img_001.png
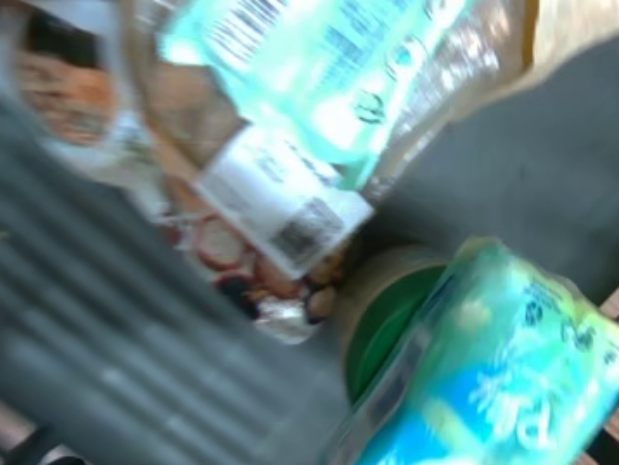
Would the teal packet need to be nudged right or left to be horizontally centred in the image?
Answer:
Left.
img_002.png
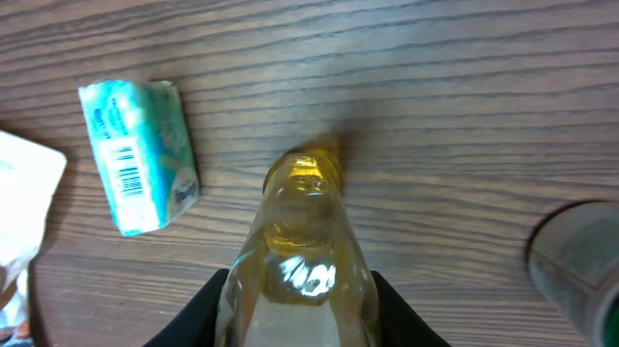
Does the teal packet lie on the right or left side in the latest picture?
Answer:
Left.
